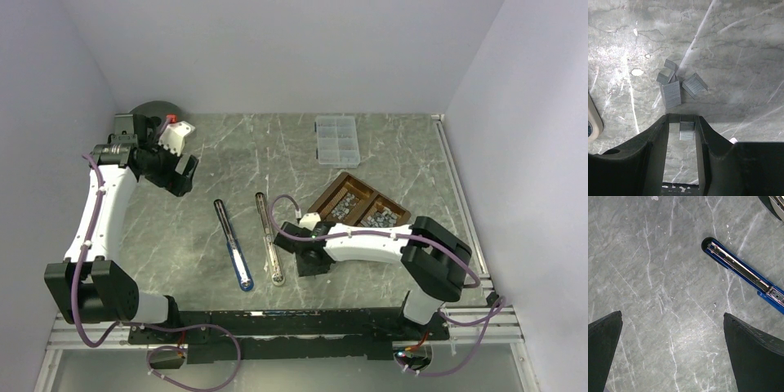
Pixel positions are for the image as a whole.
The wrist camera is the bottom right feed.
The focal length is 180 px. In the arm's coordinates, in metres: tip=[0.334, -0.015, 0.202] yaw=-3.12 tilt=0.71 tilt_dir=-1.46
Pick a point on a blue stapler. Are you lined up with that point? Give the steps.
Blue stapler: at (763, 285)
Spot straight below the gripper: (683, 286)
Gap right in the picture ≈ 0.139 m
Gap up in the picture ≈ 0.008 m
Picture right, in the arm's axes = (cos(yaw), sin(yaw)) = (cos(-3.12), sin(-3.12)) = (-1.000, -0.022)
Picture up, in the arm's axes = (-sin(yaw), cos(yaw)) = (0.022, -1.000)
Move = gap right × picture right + gap up × picture up = 0.139 × (-1.000, -0.022) + 0.008 × (0.022, -1.000) = (-0.139, -0.011) m
Goal = tip + move = (0.334, -0.015) + (-0.139, -0.011) = (0.195, -0.026) m
Distance to move = √((-0.139)² + (-0.011)²) = 0.139 m
Lined up (within 0.02 m)? 0.139 ≥ 0.02, so no
